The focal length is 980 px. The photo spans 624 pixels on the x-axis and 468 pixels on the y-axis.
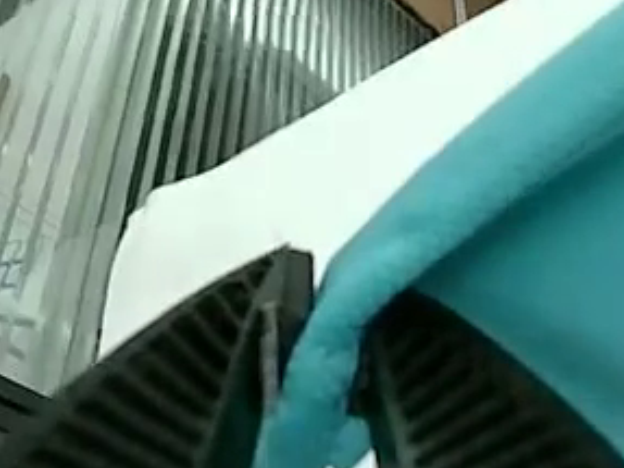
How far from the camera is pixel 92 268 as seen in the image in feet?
3.08

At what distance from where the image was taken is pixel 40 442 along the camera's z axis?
0.09 m

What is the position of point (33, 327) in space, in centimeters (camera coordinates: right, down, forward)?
(-23.7, 7.8, 87.3)

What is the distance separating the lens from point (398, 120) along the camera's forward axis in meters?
0.61

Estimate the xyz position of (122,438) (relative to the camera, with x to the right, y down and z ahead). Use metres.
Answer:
(-0.018, 0.019, 0.097)

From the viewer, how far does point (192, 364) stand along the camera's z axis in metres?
0.11

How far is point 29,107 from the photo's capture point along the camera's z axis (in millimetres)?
956

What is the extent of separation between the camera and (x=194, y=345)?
11.2cm

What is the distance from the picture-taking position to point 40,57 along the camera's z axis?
38.88 inches

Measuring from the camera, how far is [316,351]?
0.399 ft

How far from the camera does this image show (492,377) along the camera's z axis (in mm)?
104

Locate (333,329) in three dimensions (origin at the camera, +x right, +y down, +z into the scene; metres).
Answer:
(0.003, 0.011, 0.121)
